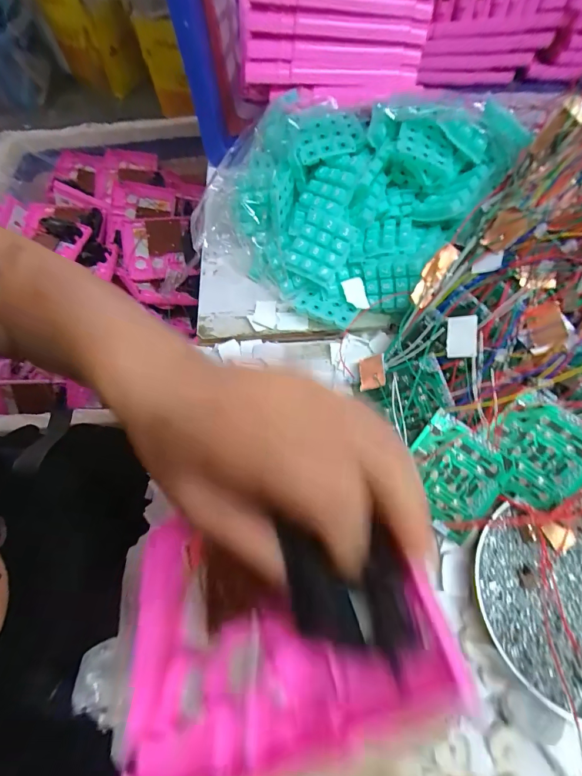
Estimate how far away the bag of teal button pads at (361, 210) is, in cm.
33.7
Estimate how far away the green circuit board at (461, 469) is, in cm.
26.5
